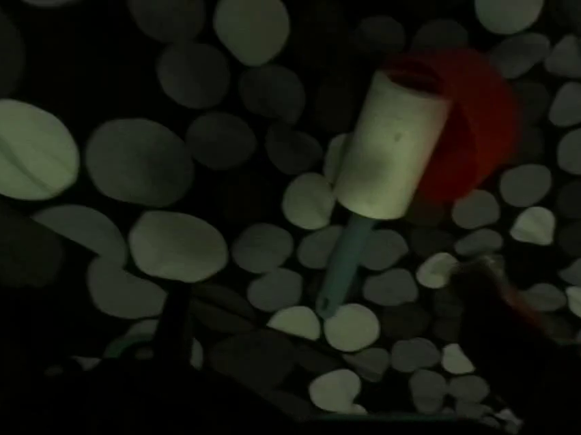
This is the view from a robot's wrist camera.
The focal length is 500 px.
Can you estimate how long the white cylinder at 402,120 is? Answer in a sentence.
The span of the white cylinder at 402,120 along its longest direction is 3.9 inches.
For my lab report, what is the width of the white cylinder at 402,120? Answer in a sentence.
The estimated width of the white cylinder at 402,120 is 2.3 inches.
What's the depth of the white cylinder at 402,120 in this frame? Answer in a sentence.
The distance between the lens and the white cylinder at 402,120 is 13.9 inches.
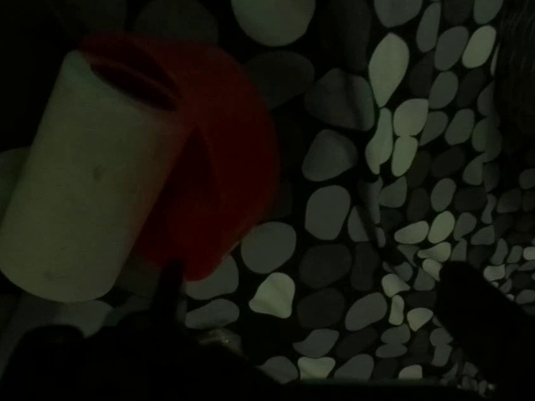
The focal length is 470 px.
What's the depth of the white cylinder at 108,140 in this frame? Answer in a sentence.
The distance between the lens and the white cylinder at 108,140 is 7.1 inches.
